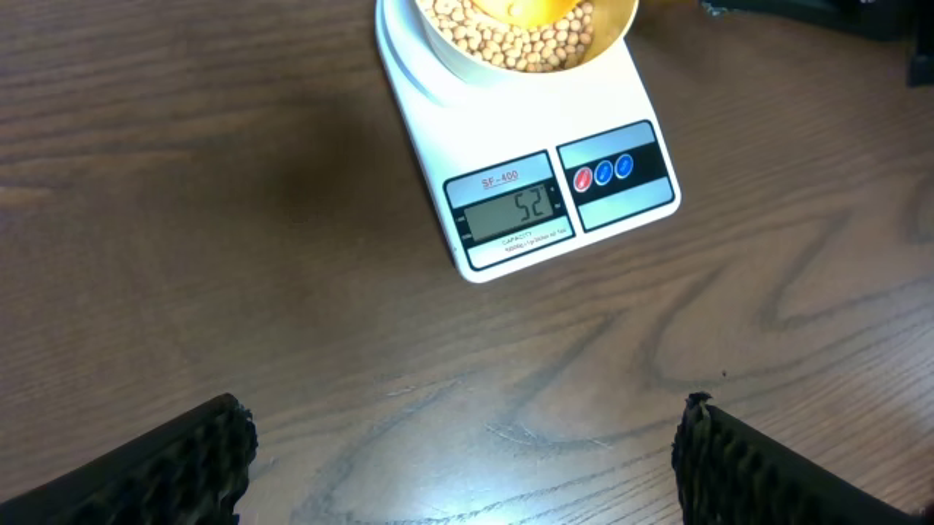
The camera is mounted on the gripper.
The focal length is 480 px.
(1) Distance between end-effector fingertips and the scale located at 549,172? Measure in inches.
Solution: Around 8.3 inches
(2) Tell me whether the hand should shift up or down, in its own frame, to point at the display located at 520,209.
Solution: Down
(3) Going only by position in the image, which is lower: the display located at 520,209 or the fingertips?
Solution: The fingertips
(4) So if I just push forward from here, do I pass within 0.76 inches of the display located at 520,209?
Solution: Nope
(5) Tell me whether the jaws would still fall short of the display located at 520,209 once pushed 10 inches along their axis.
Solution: Nope
